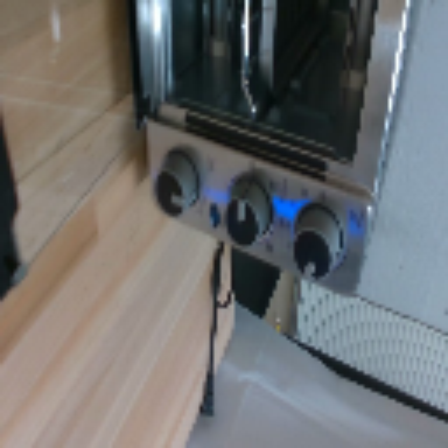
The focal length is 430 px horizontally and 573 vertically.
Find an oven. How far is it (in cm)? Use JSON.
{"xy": [271, 124], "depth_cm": 34.9}
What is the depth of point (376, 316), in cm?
130.7
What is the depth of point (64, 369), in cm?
36.6
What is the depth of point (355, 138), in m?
0.34
